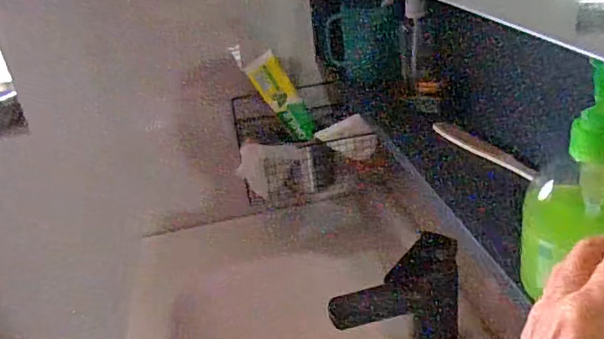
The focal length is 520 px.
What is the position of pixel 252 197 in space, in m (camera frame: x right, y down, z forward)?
(-0.079, 0.044, 0.823)

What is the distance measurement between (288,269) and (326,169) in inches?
6.85

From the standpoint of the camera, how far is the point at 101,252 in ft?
3.277

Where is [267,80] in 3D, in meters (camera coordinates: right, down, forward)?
(-0.058, -0.148, 0.864)

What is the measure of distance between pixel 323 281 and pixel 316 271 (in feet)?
0.068

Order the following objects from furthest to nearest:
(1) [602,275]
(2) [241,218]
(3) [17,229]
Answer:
(3) [17,229] > (2) [241,218] > (1) [602,275]

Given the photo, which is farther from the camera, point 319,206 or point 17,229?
point 17,229

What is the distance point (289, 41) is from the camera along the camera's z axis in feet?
2.883

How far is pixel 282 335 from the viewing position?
83.2 cm

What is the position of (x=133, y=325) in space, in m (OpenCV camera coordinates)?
(-0.245, 0.228, 0.759)

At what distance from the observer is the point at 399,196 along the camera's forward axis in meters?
0.866

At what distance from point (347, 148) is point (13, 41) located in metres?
0.548

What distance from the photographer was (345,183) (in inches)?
33.91

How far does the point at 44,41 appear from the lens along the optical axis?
848mm

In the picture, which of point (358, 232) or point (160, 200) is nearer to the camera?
point (358, 232)

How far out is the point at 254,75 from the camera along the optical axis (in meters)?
0.871

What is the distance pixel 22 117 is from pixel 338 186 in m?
0.545

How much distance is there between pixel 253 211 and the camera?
0.827 m

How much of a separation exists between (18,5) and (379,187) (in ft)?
2.085

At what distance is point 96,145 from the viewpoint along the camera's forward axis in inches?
37.22

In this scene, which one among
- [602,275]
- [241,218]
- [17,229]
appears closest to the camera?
[602,275]

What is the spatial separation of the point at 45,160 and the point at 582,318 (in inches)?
36.34

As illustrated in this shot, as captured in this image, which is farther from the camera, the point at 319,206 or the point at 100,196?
the point at 100,196
